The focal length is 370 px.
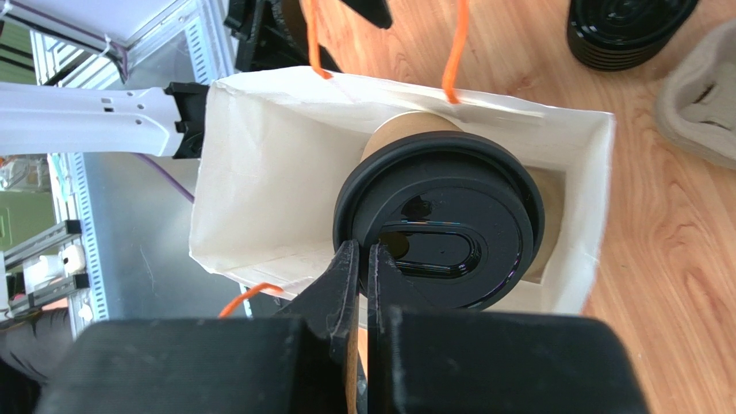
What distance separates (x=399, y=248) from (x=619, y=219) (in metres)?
0.321

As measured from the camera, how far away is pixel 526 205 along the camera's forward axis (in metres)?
0.146

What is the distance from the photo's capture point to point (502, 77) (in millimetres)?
412

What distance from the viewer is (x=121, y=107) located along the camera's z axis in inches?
14.56

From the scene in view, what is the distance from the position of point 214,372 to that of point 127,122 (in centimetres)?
42.0

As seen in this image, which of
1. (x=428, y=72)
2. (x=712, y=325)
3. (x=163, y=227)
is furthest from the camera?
(x=163, y=227)

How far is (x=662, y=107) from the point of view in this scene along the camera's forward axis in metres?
0.299

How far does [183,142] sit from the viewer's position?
415mm

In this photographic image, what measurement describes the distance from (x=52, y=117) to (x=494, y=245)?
0.393 m

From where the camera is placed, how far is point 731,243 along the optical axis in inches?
12.81

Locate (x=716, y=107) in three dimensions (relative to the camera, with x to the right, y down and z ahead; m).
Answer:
(0.303, -0.085, 0.316)

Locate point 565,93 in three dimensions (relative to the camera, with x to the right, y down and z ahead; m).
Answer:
(0.212, -0.118, 0.385)

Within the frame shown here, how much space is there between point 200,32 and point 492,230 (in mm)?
649

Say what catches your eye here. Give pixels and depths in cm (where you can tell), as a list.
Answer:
- lid (440, 216): 13.7 cm
- paper bag (259, 155)

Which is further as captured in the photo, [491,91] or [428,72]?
[428,72]

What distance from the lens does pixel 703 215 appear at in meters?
0.334

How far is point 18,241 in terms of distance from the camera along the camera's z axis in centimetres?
83.6

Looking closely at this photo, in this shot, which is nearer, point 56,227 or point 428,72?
point 428,72
